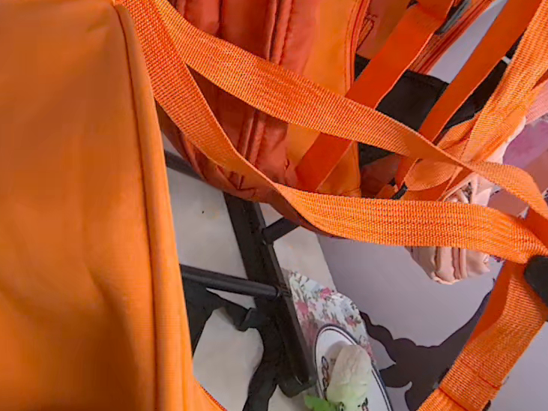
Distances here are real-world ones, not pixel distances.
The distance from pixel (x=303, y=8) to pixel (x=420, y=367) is 75.0 cm.
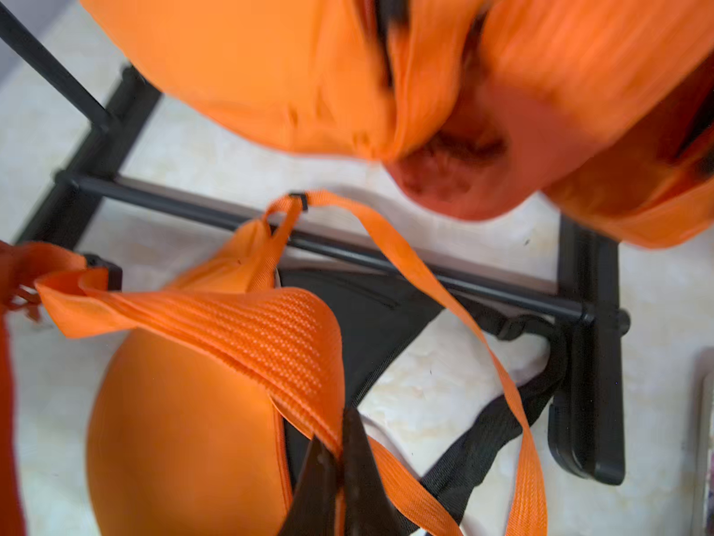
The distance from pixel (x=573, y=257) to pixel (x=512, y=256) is 5.1 cm.
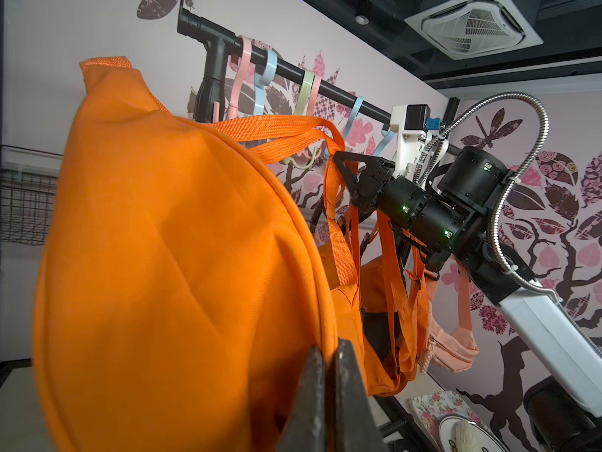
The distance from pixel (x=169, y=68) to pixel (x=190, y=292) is 65.6 cm.
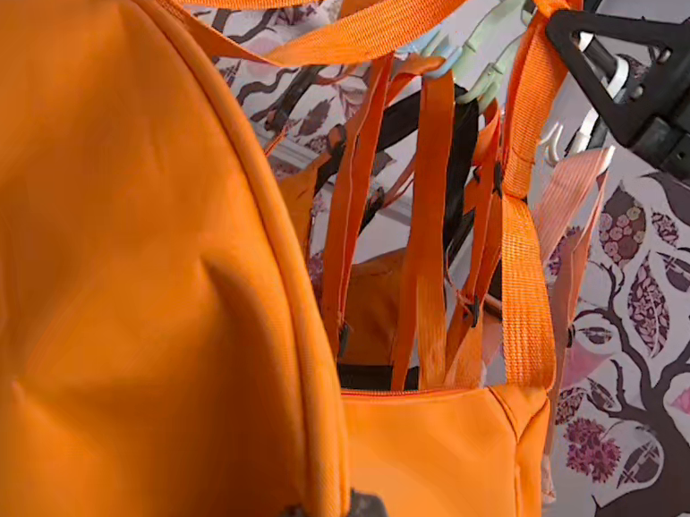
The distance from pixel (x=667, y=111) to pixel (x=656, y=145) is 2.4 cm.
